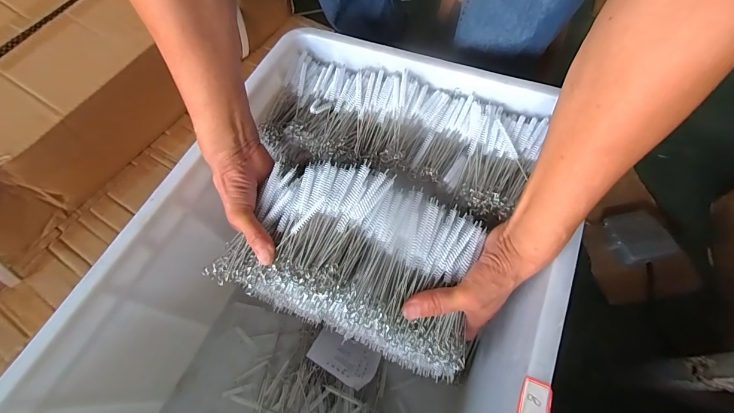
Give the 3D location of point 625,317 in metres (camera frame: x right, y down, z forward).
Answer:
(0.397, 0.170, 0.524)

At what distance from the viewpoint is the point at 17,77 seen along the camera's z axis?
37.7 centimetres

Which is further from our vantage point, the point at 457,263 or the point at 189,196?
the point at 189,196

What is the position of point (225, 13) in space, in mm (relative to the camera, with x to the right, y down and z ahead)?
(-125, -171, 302)

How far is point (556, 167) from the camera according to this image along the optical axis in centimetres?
26.6

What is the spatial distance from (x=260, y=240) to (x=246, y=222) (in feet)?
0.077

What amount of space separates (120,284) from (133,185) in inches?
8.44

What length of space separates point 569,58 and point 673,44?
0.528m

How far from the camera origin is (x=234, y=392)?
484 millimetres

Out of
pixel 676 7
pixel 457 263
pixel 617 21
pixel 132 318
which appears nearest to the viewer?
pixel 676 7

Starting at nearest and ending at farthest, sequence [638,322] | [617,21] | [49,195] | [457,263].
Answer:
[617,21] < [457,263] < [49,195] < [638,322]

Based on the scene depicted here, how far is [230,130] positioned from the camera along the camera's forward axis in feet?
1.153

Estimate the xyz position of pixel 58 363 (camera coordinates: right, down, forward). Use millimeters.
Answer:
(-290, 148, 322)

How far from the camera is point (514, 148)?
0.393 metres

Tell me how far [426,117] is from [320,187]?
16.5 cm

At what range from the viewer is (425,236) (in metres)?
0.339

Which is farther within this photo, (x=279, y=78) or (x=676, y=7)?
(x=279, y=78)

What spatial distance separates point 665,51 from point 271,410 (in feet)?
1.772

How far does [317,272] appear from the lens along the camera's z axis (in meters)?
0.327

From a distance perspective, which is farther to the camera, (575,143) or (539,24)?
(539,24)

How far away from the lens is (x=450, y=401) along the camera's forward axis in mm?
463

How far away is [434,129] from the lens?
0.421 m

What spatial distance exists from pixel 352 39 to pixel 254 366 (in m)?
0.490
